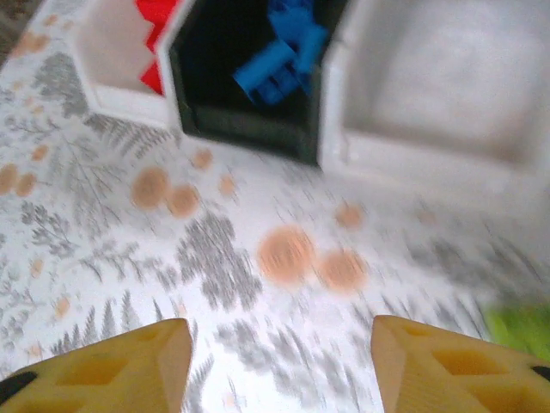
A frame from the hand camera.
> How far does the black bin near column 241, row 129 sit from the gripper fingertips?
18.3 centimeters.
